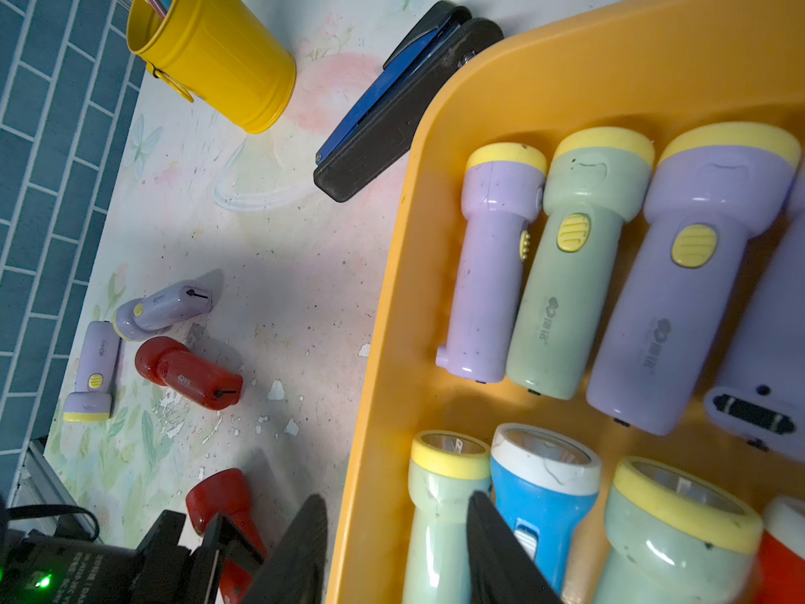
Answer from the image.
How close are the fingertips to the red flashlight located at column 166, row 363, distance-wise?
Answer:
12.8 in
I need the approach-axis distance from the fingertips to the blue flashlight located at column 545, row 468.
Answer:
1.6 in
How far is the shallow yellow plastic tray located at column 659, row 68 from the end of the gripper fingers?
Answer:
8.0 in
Where is the blue flashlight located at column 545, row 468 left-right relative to the gripper fingers, and how far?
Answer:
2.7 in to the right
